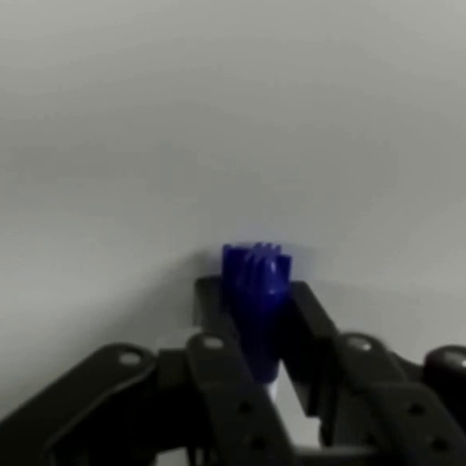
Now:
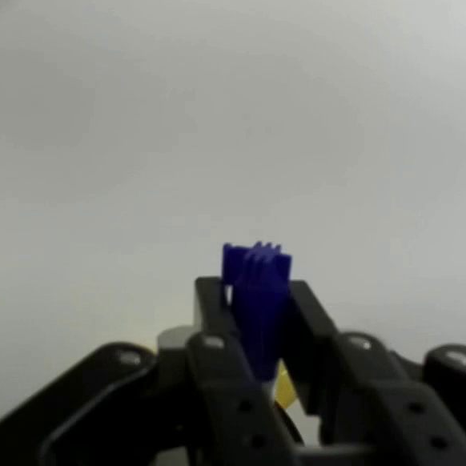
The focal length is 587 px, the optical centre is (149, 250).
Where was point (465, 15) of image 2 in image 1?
out of view
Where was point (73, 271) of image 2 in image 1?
out of view
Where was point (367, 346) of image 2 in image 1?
on the gripper
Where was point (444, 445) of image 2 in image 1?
on the gripper
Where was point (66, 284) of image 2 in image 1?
out of view
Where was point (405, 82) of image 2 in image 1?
out of view
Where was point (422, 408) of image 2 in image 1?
on the gripper
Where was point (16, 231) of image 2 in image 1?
out of view
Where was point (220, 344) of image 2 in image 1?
on the gripper
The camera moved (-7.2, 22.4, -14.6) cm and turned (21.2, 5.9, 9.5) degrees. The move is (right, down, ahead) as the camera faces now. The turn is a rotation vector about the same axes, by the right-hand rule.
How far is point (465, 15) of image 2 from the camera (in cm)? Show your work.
Same point in image 1: out of view, so can't triangulate
Estimated depth: about 31.5 cm
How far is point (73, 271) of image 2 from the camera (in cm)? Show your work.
Same point in image 1: out of view, so can't triangulate
Estimated depth: about 28.0 cm
